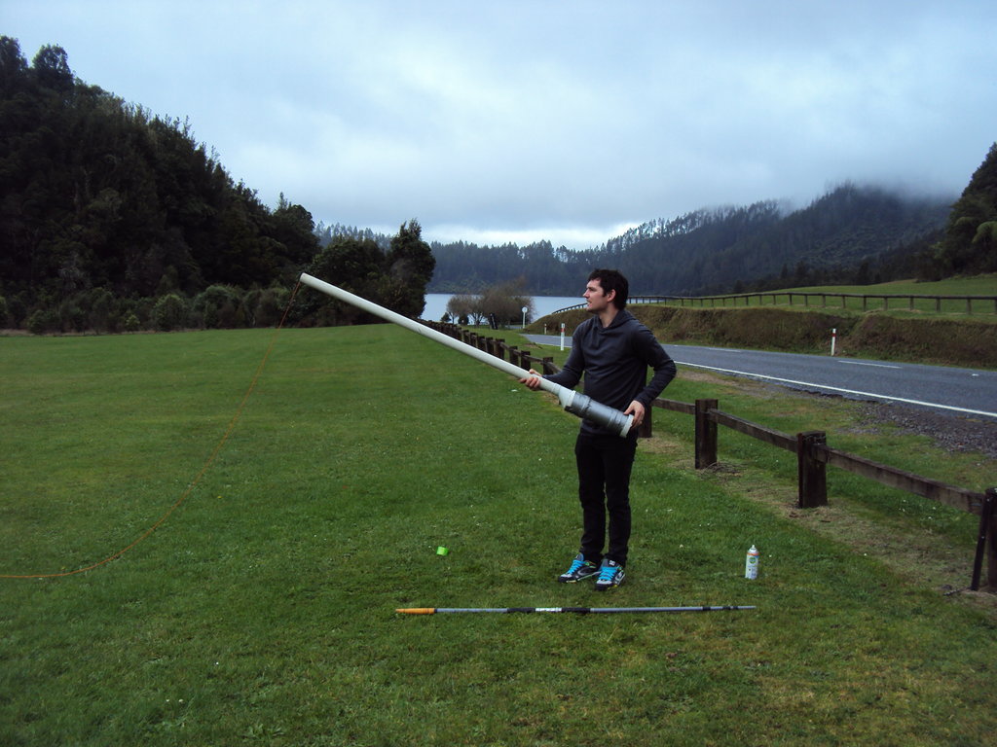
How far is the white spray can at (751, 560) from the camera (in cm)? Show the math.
Edges: (753, 544), (751, 580)
Real size: about 27.6 cm
Size in pixels = sqrt((753 - 751)^2 + (580 - 544)^2) = 36 px
Focal length: about 740 px
Depth = focal length * real size / size in pixels = 740 * 27.6 / 36 = 567.3 cm
